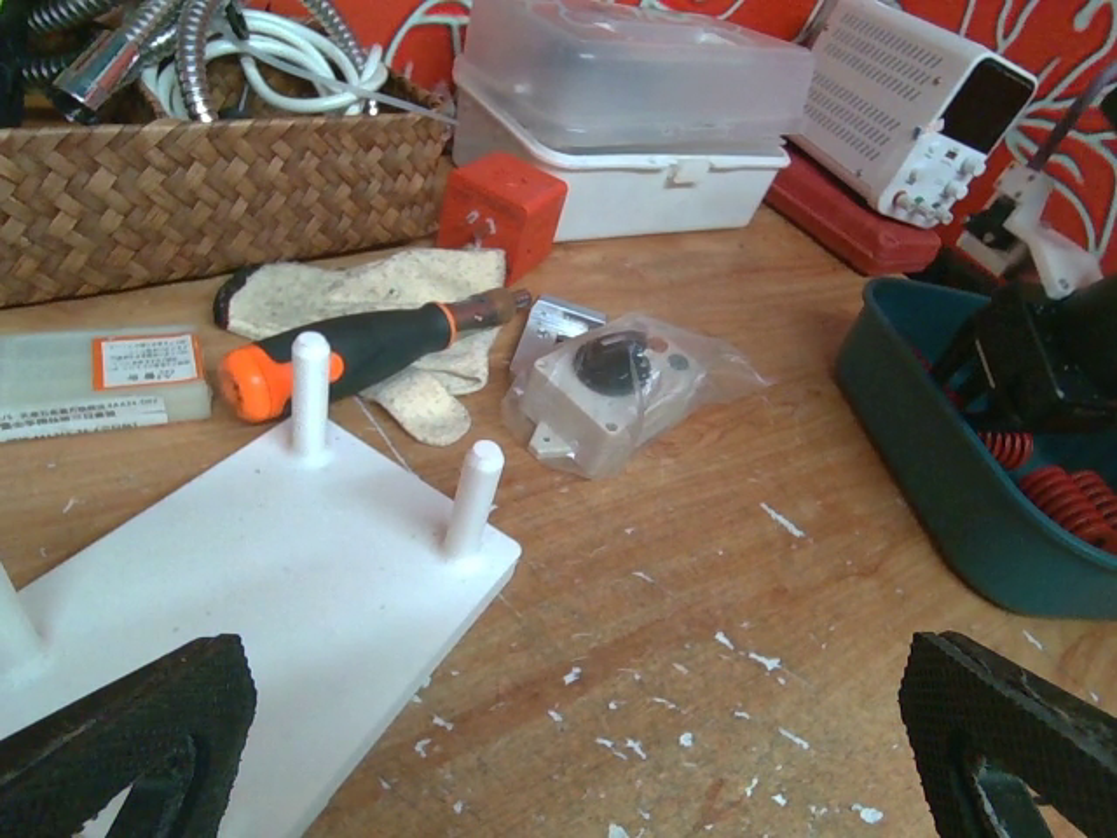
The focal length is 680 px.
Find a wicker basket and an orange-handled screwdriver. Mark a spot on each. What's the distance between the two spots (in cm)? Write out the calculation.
Wicker basket: at (110, 208), depth: about 31.2 cm
Orange-handled screwdriver: at (374, 344), depth: about 31.9 cm
Offset in the image plane: about 13.7 cm
Depth offset = 31.9 - 31.2 = 0.7 cm
Total distance = sqrt(offset in the image plane^2 + depth offset^2) = sqrt(13.7^2 + 0.7^2) = 13.7 cm
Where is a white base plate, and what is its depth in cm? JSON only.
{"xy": [316, 563], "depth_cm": 25.4}
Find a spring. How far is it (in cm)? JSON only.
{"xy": [1009, 449], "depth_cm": 38.6}
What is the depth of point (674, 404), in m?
0.36
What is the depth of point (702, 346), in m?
0.38
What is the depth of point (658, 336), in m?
0.38
